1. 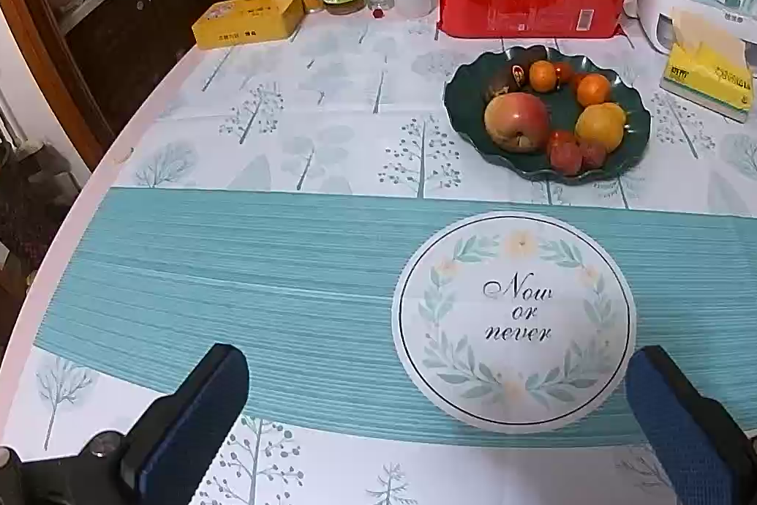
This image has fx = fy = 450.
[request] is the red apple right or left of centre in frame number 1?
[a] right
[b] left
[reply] a
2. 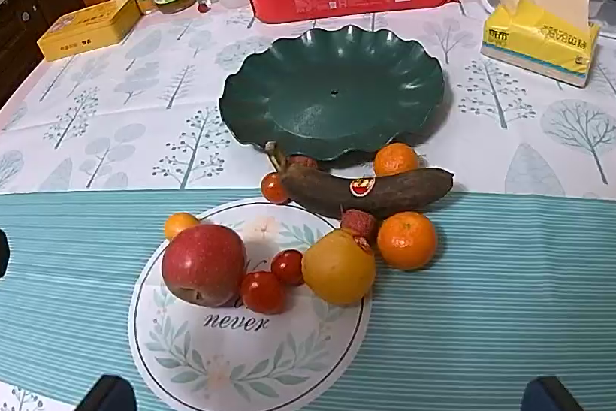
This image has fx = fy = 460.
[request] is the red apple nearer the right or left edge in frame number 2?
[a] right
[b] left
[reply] b
